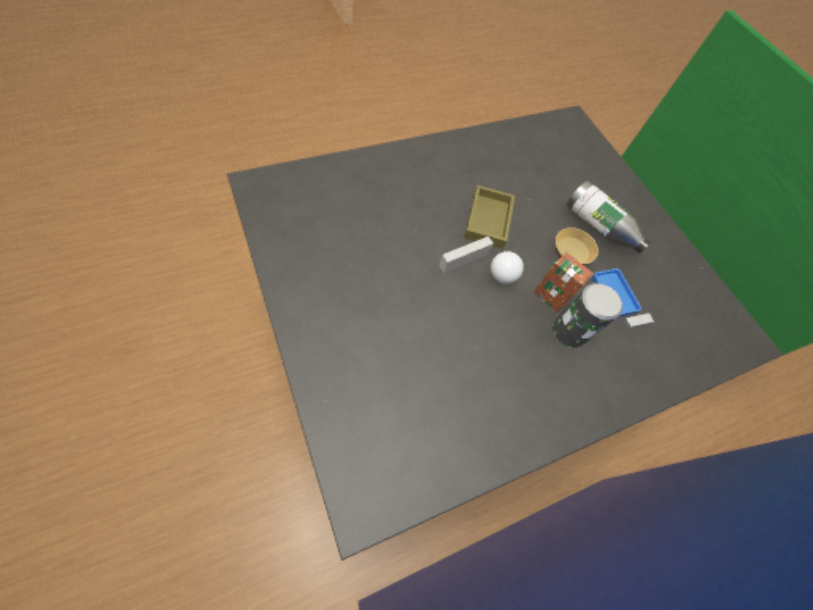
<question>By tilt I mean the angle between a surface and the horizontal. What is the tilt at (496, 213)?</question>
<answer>1°</answer>
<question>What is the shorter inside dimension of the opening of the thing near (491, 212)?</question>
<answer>2.7 in</answer>
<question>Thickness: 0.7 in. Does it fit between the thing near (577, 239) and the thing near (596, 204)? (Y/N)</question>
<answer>Y</answer>
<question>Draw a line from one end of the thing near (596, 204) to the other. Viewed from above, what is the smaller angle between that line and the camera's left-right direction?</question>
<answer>48°</answer>
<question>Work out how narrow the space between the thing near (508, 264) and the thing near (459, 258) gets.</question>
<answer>0.9 in</answer>
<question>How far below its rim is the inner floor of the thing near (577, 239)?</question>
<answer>0.7 in</answer>
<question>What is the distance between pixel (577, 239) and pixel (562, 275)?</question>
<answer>7.7 in</answer>
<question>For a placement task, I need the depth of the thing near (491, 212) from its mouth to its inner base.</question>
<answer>0.8 in</answer>
